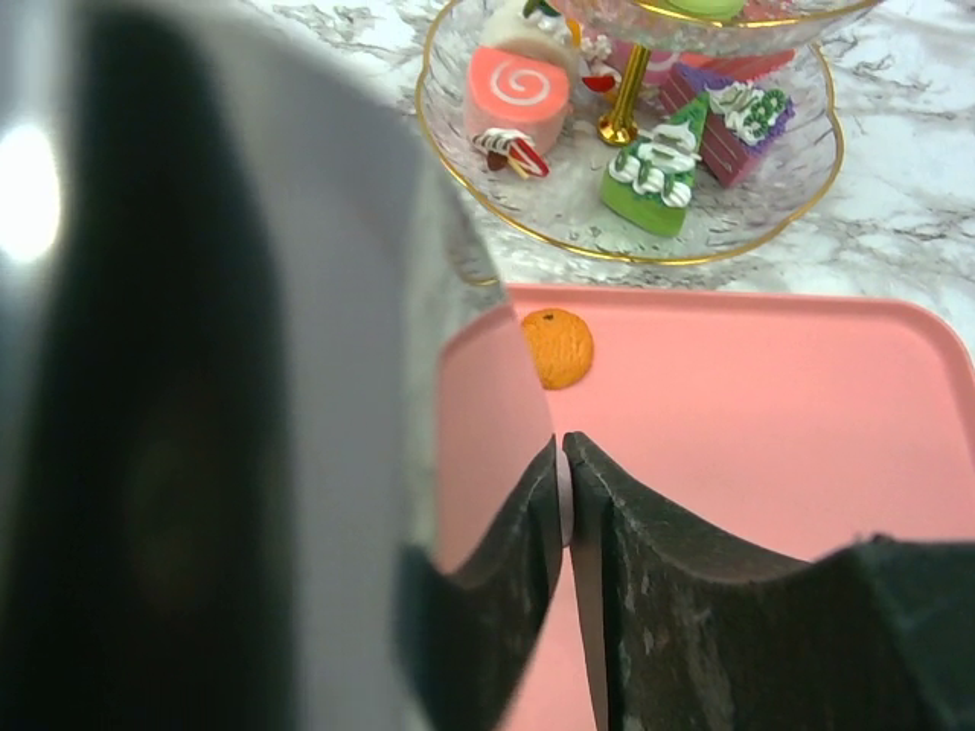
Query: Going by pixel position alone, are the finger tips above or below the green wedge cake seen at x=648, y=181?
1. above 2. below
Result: 2
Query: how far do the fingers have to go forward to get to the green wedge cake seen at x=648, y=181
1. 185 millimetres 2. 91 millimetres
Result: 1
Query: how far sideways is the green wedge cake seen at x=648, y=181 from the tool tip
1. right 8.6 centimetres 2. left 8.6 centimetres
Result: 1
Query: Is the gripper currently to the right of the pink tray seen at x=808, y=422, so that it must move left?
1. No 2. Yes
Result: 1
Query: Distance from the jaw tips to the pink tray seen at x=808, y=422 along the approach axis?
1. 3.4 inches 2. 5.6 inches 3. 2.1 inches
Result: 1
